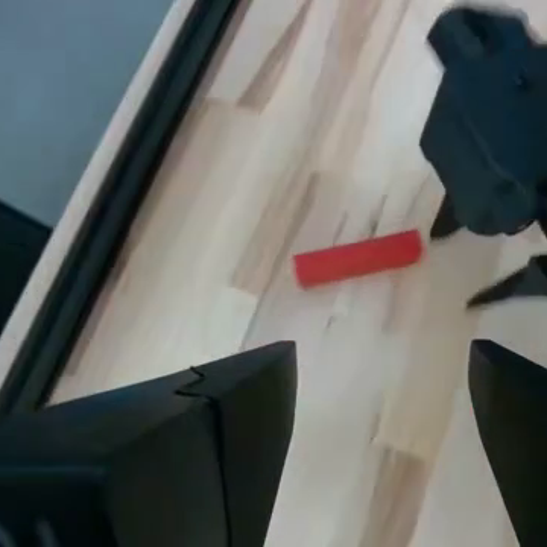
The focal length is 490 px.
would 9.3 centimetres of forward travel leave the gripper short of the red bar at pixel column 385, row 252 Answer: Yep.
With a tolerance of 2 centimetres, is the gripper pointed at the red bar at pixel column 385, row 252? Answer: Nope.
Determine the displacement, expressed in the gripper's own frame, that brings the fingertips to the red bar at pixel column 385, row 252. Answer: Right 1.7 centimetres; down 2.8 centimetres; forward 17.7 centimetres.
